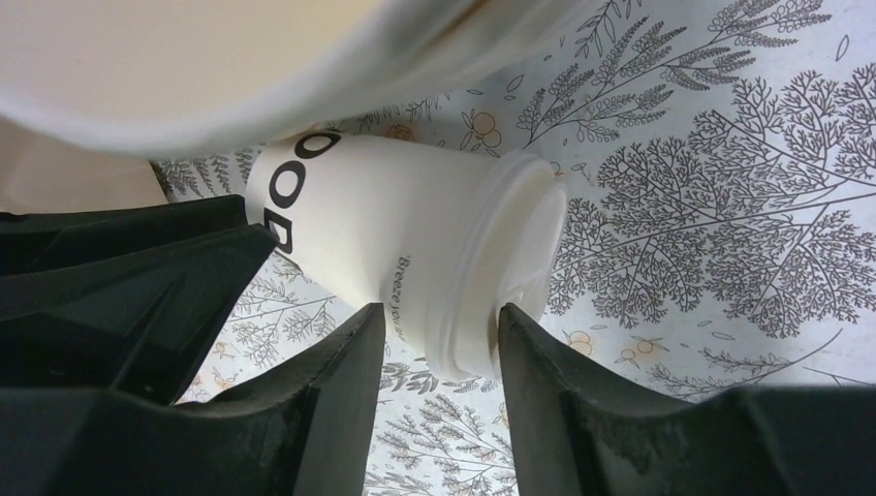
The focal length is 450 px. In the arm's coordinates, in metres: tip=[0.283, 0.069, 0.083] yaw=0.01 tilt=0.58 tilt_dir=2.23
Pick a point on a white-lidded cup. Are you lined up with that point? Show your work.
White-lidded cup: at (414, 224)
Spot straight below the gripper: (439, 308)
Error right in the image ≈ -0.010 m
Error up in the image ≈ 0.027 m
Image right, in the arm's axes = (cos(yaw), sin(yaw)) = (cos(0.01), sin(0.01)) = (1.000, 0.010)
Image up, in the arm's axes = (-sin(yaw), cos(yaw)) = (-0.010, 1.000)
Move = error right · image right + error up · image up = -0.010 · (1.000, 0.010) + 0.027 · (-0.010, 1.000) = (-0.010, 0.027) m
Goal = tip + move = (0.283, 0.069) + (-0.010, 0.027) = (0.273, 0.096) m
Length of the move = √((-0.010)² + 0.027²) = 0.029 m
Lined up (within 0.02 m)? 0.029 ≥ 0.02, so no
